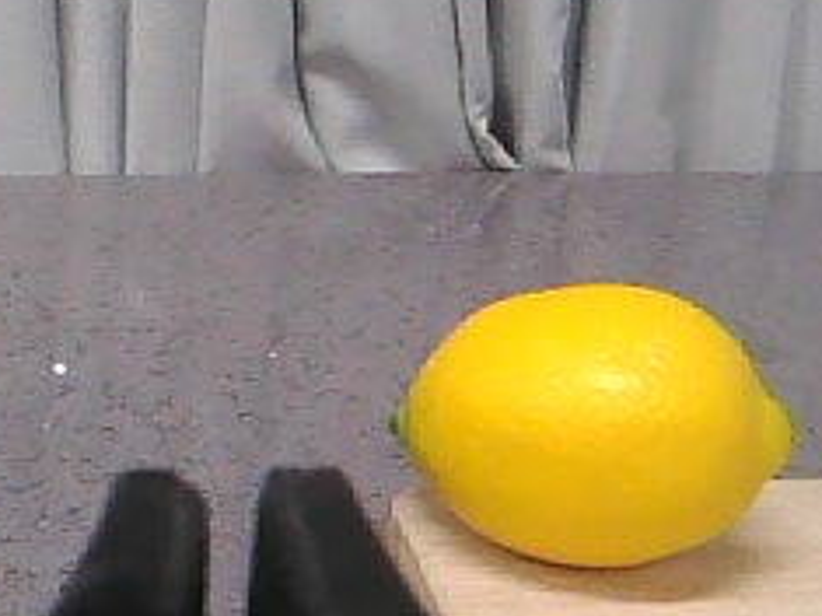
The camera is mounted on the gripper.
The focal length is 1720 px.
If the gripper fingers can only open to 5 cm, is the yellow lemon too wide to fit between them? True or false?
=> True.
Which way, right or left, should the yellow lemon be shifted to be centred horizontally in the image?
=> left
